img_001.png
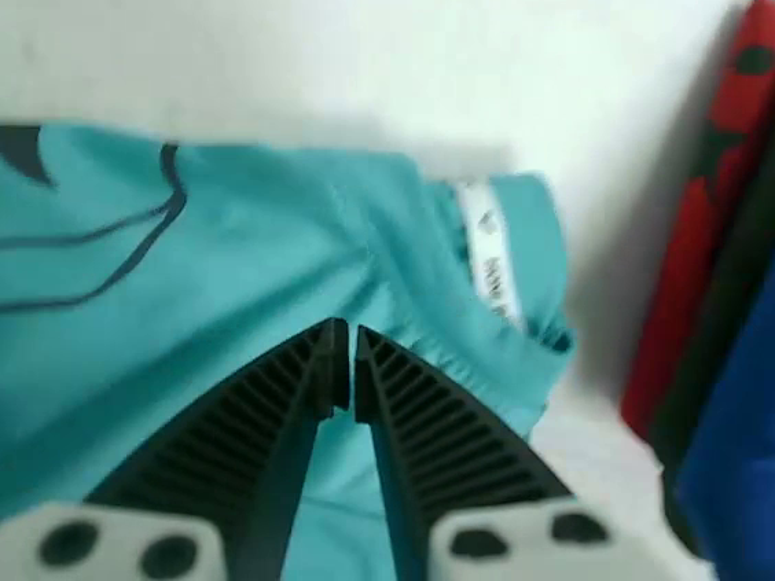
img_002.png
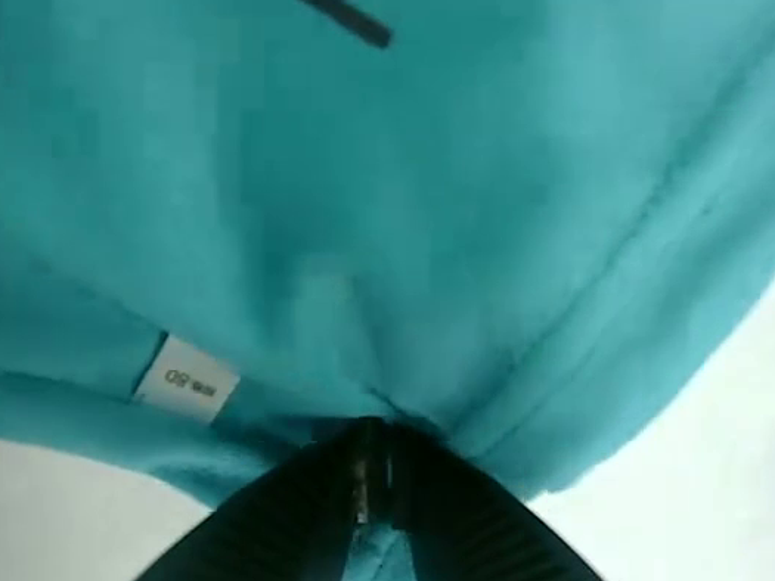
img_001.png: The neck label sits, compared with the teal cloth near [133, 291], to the right in the photo.
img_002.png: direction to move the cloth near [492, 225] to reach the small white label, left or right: left
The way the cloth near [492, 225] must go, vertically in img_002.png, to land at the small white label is down.
